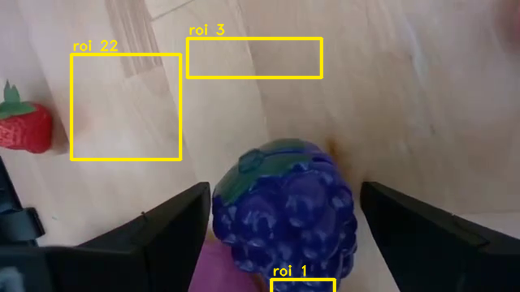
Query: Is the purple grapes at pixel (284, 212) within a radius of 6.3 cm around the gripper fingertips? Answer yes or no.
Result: Yes
